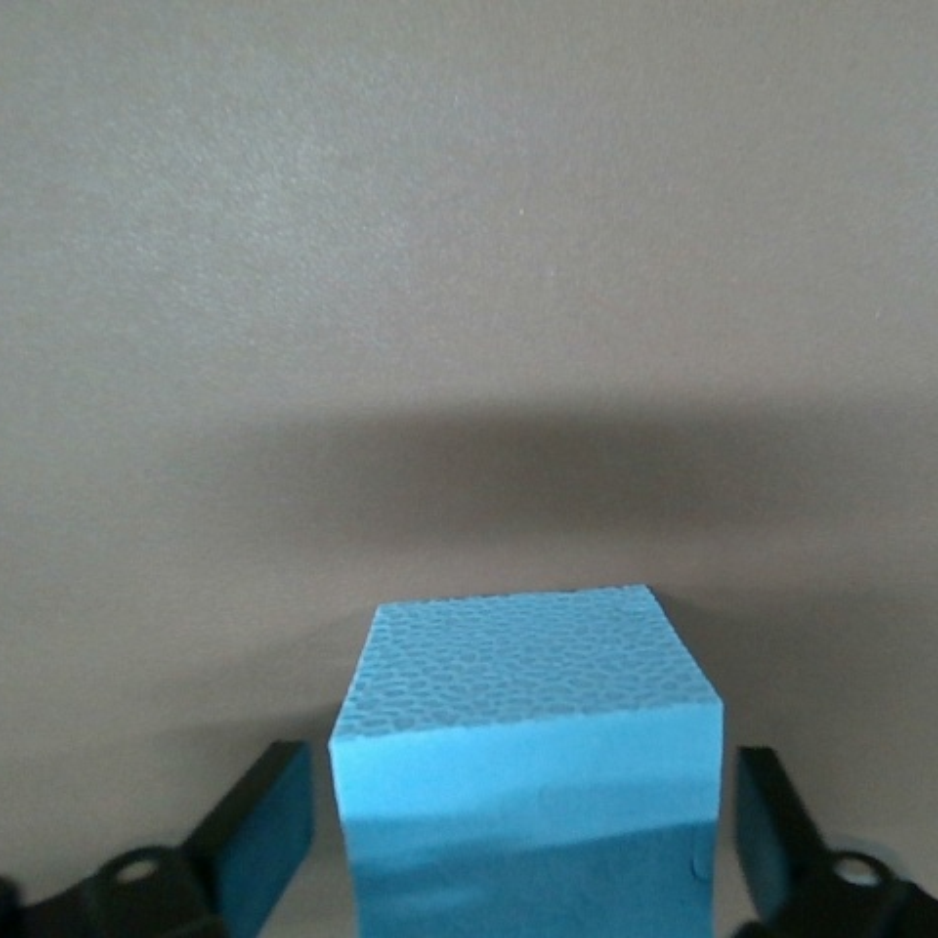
Sideways distance, fingertips to the blue block seen at (526, 780)? Tell me briefly.
Roughly 0.3 cm right.
